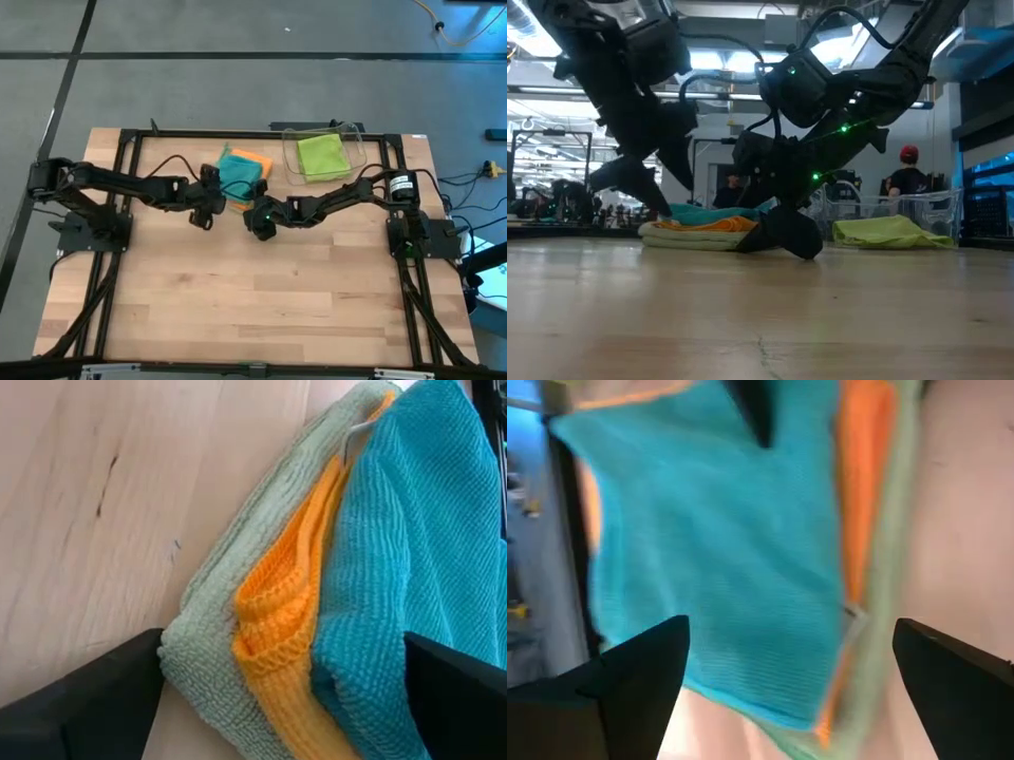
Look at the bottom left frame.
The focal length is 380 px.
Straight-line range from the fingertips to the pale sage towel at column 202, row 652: 2.3 centimeters.
